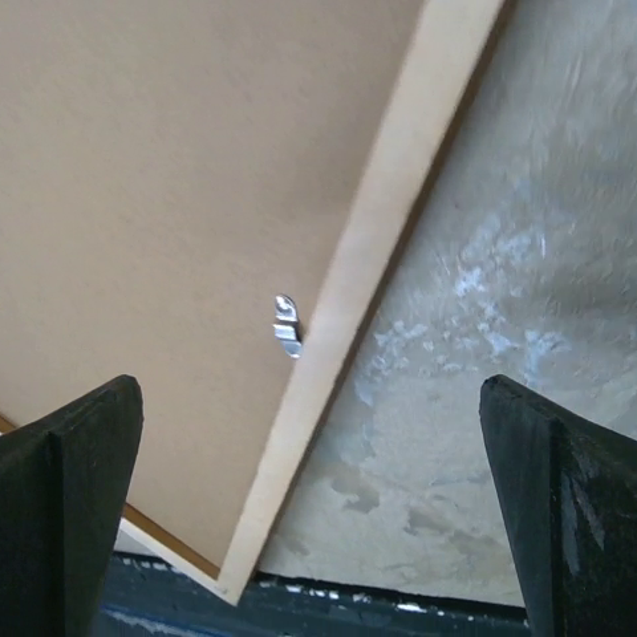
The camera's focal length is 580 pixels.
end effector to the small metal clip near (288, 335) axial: 46 mm
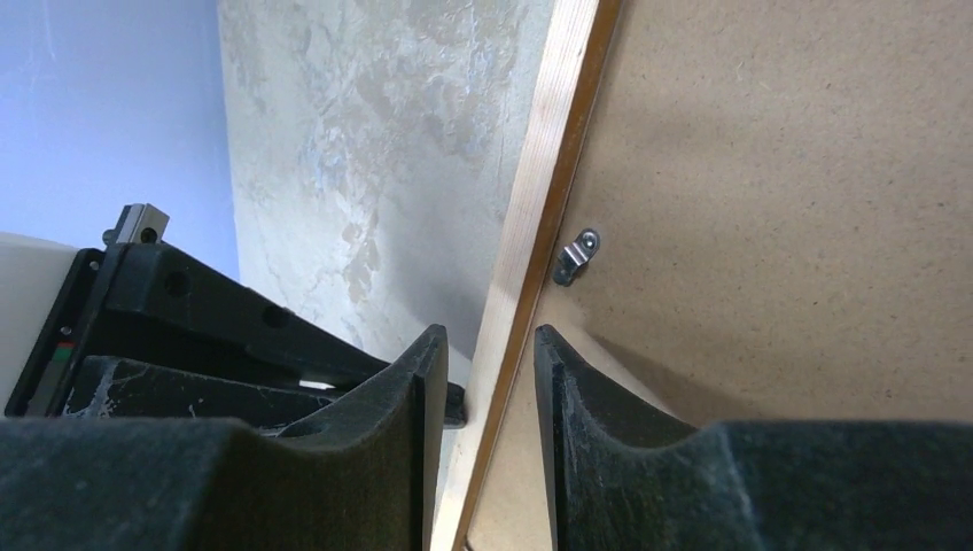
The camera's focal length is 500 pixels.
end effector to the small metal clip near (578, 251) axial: 22 mm
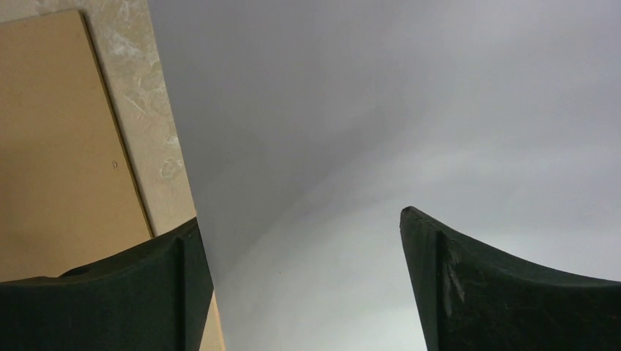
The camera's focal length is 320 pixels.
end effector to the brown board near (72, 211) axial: 69 mm
